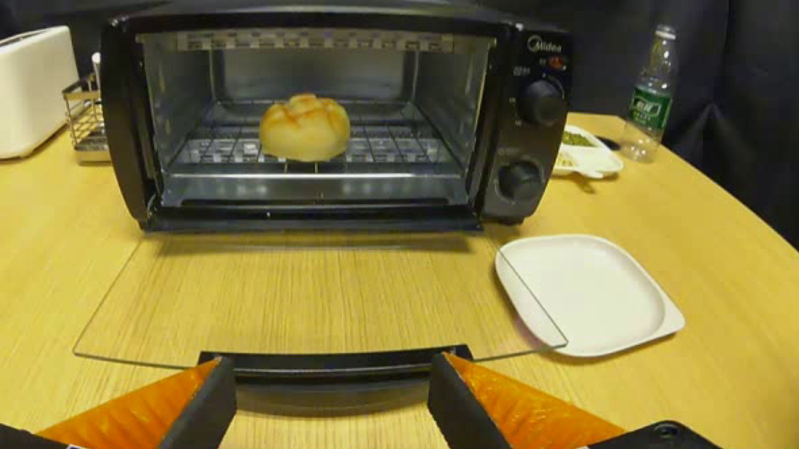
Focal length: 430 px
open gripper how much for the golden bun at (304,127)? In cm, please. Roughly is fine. Approx. 7 cm.
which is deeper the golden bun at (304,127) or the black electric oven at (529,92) The golden bun.
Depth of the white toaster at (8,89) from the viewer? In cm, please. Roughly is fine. Approx. 38 cm.
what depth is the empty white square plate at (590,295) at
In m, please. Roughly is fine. Approx. 0.27 m.
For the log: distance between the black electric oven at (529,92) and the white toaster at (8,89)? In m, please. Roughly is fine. Approx. 0.52 m.
